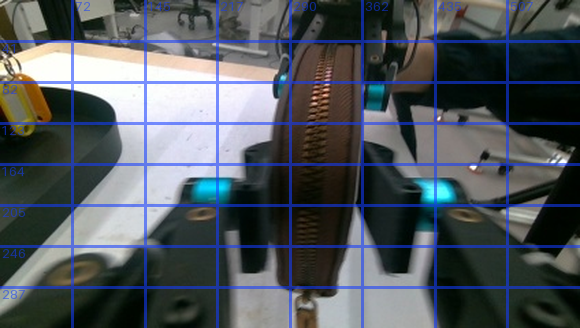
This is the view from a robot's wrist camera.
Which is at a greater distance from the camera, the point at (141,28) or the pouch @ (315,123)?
The more distant is the point at (141,28).

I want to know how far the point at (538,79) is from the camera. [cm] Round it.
It's 30 centimeters away.

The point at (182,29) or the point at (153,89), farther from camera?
Looks like the point at (182,29).

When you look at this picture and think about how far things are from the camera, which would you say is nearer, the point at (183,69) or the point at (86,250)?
the point at (86,250)

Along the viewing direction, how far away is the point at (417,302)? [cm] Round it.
It's roughly 19 centimeters from the lens.

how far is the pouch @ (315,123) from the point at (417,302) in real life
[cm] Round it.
The distance is about 16 centimeters.

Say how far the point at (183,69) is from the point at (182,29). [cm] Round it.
Somewhere around 287 centimeters.

